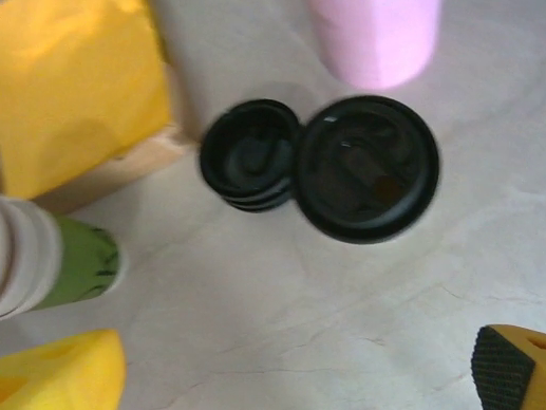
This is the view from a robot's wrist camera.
Which is closer to the end-of-arm tool, the pink holder @ [372, 7] or the loose black lid @ [249, 153]? -> the pink holder
Is the round black lid @ [366, 167] on the left or right of the gripper as seen in the photo? -> right
Distance the end effector must still advance to draw even with the round black lid @ [366, 167]? No need to be exact. -> 147 millimetres
